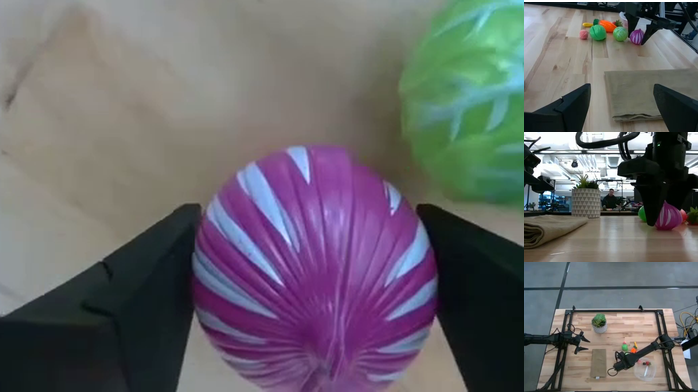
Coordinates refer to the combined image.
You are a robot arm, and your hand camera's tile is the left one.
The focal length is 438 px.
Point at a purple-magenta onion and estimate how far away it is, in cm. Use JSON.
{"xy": [313, 261], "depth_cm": 7.4}
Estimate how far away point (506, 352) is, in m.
0.07
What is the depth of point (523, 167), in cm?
7.6
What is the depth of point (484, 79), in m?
0.08
